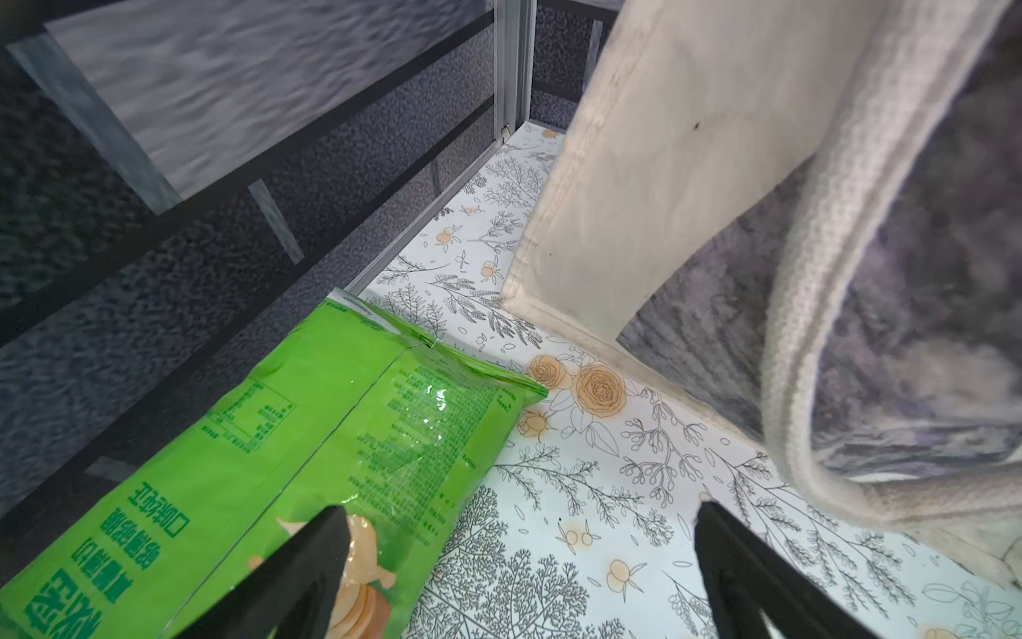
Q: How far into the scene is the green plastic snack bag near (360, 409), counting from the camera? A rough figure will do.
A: Around 188mm.
